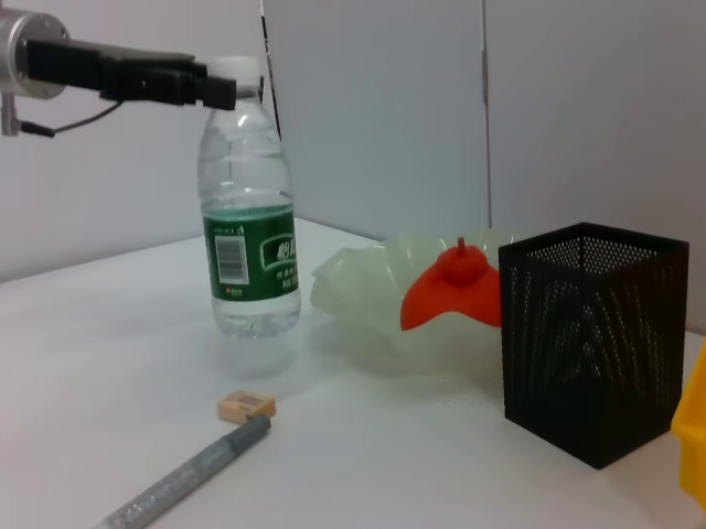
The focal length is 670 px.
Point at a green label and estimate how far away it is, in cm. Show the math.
Position in the image: (250, 250)
Opposite edges: (208, 261), (295, 252)
Size in pixels = sqrt((295 - 208)**2 + (261 - 252)**2) = 87 px
Actual size ~ 6.0 cm
Depth = focal length * actual size / size in pixels = 670 * 6.0 / 87 = 46.2 cm
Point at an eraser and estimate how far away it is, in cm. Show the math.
Position in the image: (241, 405)
Opposite edges: (217, 407), (275, 407)
Size in pixels = 275 - 217 = 58 px
Actual size ~ 3.8 cm
Depth = focal length * actual size / size in pixels = 670 * 3.8 / 58 = 43.9 cm
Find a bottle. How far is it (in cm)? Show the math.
Position in the image: (244, 176)
Opposite edges: (229, 58), (262, 336)
Size in pixels = sqrt((262 - 229)**2 + (336 - 58)**2) = 280 px
Actual size ~ 18.8 cm
Depth = focal length * actual size / size in pixels = 670 * 18.8 / 280 = 45.0 cm
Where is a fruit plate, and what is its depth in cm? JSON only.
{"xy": [361, 285], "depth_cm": 56.7}
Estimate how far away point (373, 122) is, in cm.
77.1
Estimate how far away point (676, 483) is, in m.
0.340
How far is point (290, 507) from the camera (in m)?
0.349
